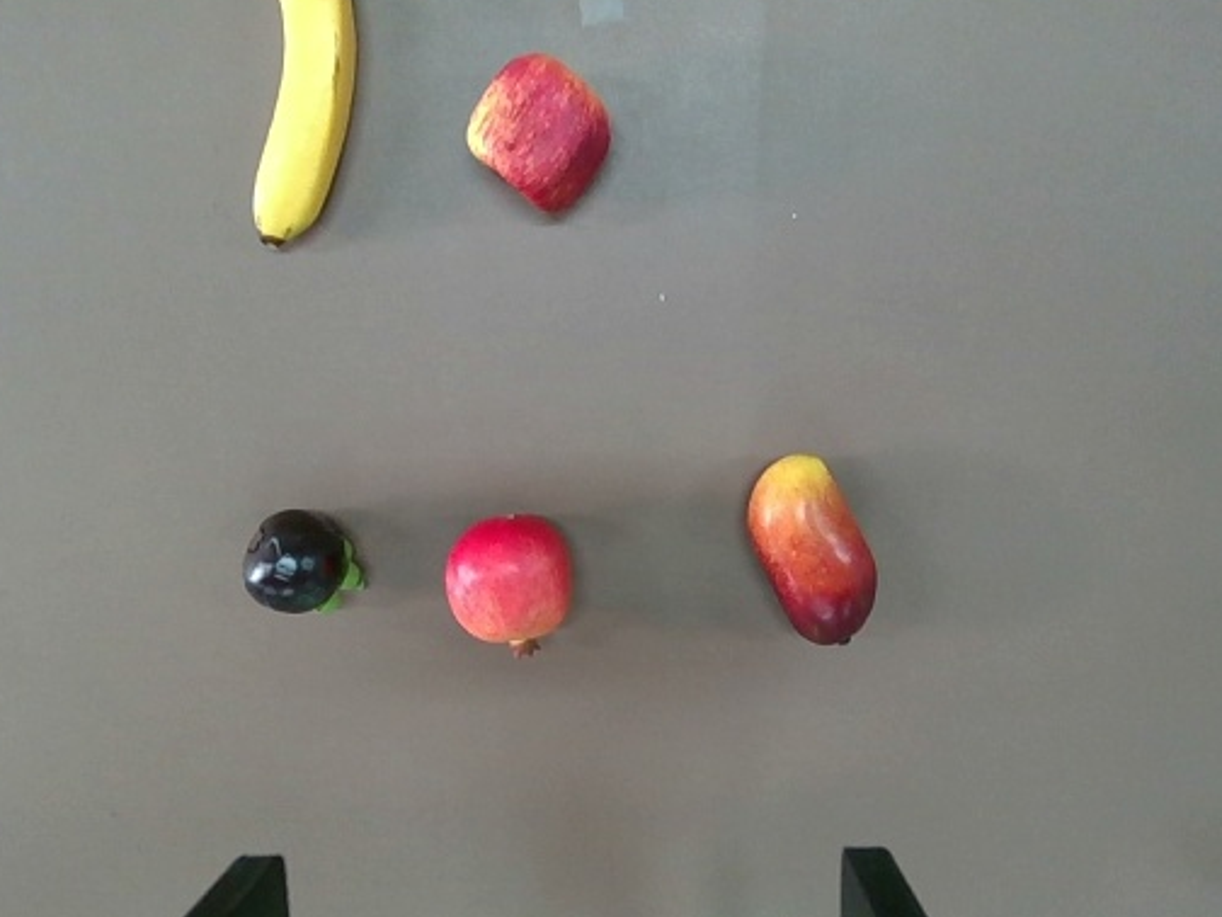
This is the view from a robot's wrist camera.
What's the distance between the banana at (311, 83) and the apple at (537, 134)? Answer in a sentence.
It comes to 13cm.

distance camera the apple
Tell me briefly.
Roughly 49cm.

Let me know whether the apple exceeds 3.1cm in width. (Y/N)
Y

